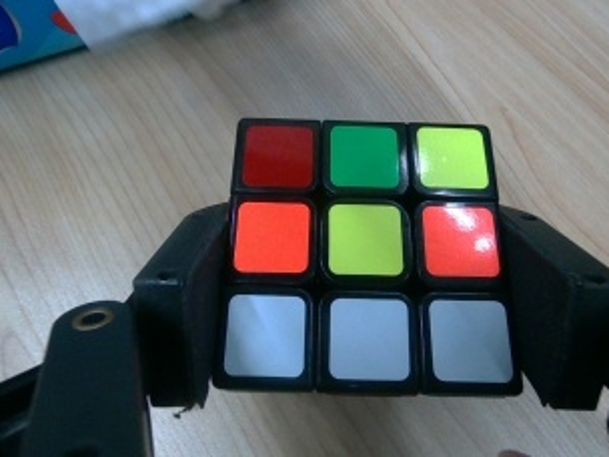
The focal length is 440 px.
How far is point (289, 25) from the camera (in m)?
0.222
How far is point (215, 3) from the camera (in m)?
0.210
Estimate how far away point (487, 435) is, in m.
0.149
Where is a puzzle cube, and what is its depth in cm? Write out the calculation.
Pixel: (367, 251)
Endpoints: (230, 253), (500, 261)
Span in the image = √((500 − 230)² + (261 − 253)²) = 270 px
True span ≈ 4.8 cm
Distance = focal length × true span / span in the image = 440 × 4.8 / 270 = 7.8 cm
